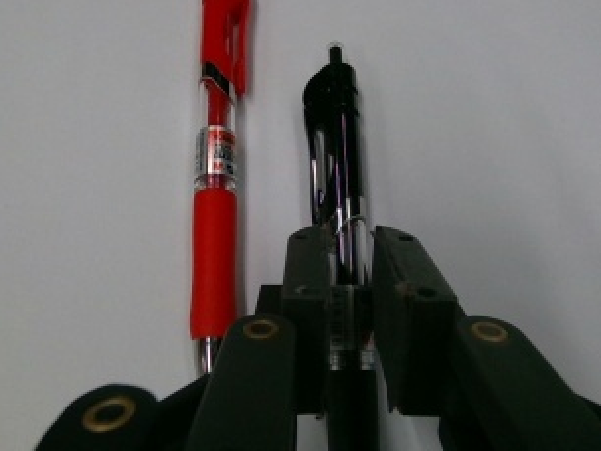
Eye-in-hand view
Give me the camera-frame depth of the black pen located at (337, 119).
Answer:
From where the picture was taken, the black pen located at (337, 119) is about 4.8 inches away.
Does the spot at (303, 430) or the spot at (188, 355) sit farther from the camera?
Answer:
For the spot at (303, 430) versus the spot at (188, 355), the deeper object is the spot at (188, 355).
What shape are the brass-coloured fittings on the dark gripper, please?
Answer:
Round, like rings
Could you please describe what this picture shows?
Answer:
A red pen and a black pen lie side by side on a pale surface, with the dark jaws of a gripper on either side of the black one.
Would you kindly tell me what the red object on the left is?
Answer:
It is a pen.
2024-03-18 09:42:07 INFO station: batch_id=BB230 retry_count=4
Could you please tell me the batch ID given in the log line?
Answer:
The batch ID is BB230.
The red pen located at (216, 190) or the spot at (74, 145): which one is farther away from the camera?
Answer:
Looking at the red pen located at (216, 190) and the spot at (74, 145), the one further back is the spot at (74, 145).
